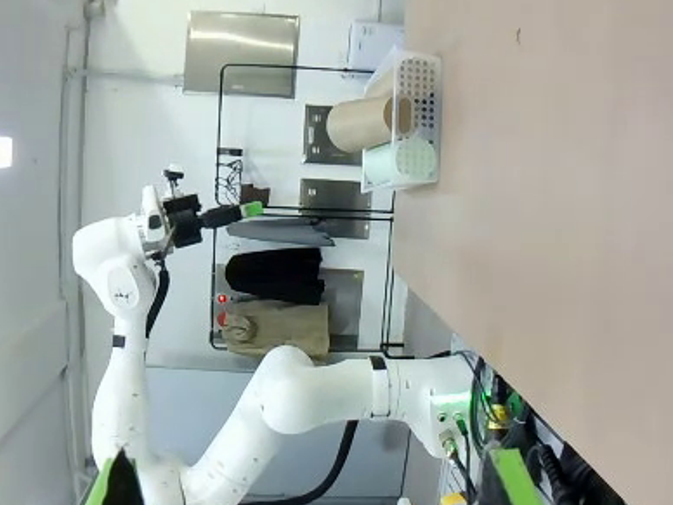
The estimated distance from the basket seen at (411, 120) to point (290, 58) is 10.8 feet.
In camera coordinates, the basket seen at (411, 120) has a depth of 3.1 feet.
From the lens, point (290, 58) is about 13.2 feet away.
